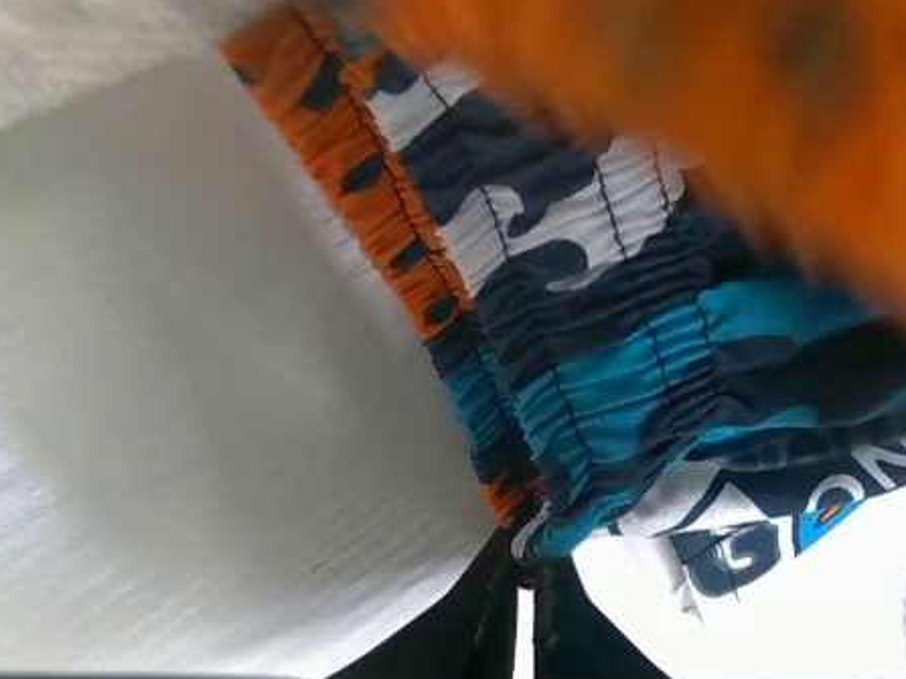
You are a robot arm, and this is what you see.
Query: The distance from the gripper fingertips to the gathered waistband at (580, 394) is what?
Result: 6.0 centimeters
